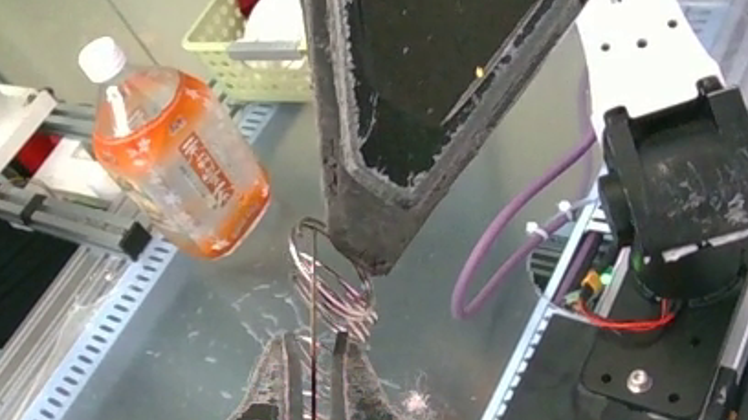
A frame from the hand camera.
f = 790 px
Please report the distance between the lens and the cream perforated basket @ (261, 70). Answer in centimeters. 74.5 centimeters
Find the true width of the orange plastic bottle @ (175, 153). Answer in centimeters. 9.8 centimeters
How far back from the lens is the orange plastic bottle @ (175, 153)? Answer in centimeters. 59.6 centimeters
